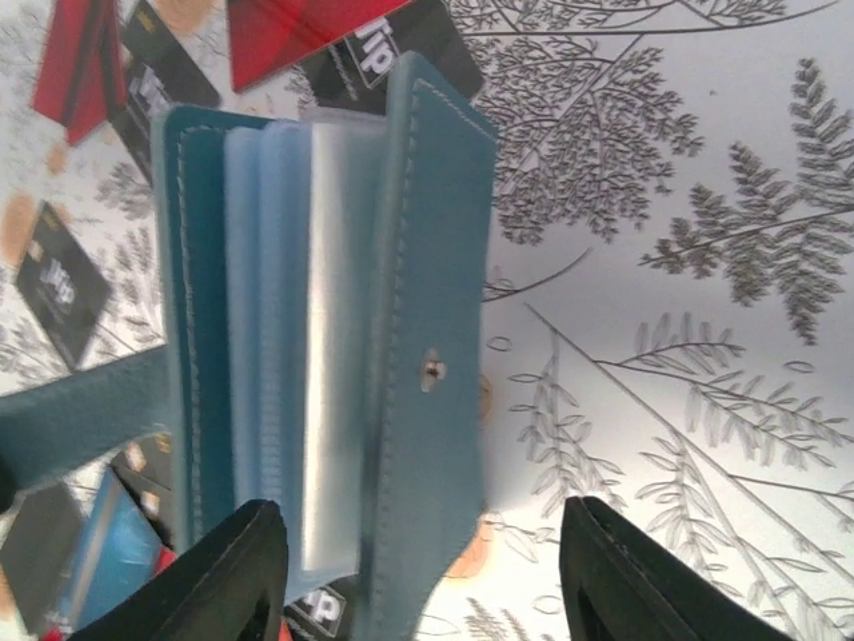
> Suppose a light puff of air blows the thin card at pixel <60, 283> slightly toward the camera's right. Do the thin card at pixel <60, 283> and the red card at pixel <280, 30> end up closer together or further apart?
closer together
> In this photo, which way should my eyes move to go from the red card at pixel <280, 30> to the thin card at pixel <60, 283>, left or right?
left
